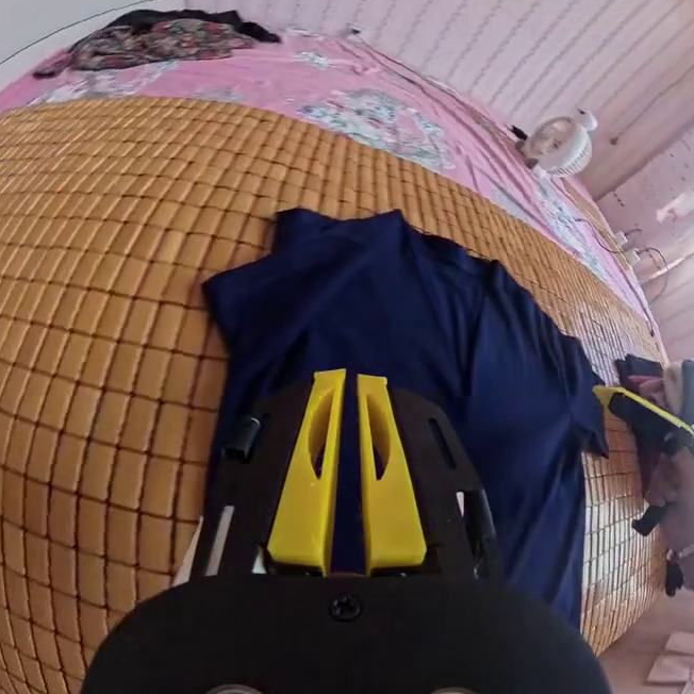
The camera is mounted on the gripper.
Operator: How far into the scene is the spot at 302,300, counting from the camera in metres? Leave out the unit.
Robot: 0.238
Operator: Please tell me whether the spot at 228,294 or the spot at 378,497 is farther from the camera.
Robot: spot at 228,294
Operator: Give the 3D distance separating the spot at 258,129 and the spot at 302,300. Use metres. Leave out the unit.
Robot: 0.299
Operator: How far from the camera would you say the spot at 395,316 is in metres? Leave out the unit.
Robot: 0.276
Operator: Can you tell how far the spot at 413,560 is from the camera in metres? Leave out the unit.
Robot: 0.055
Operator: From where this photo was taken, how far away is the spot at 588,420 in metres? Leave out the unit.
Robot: 0.333
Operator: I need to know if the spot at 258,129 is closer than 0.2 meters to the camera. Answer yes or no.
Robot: no
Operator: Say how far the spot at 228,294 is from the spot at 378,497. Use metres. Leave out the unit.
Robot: 0.195
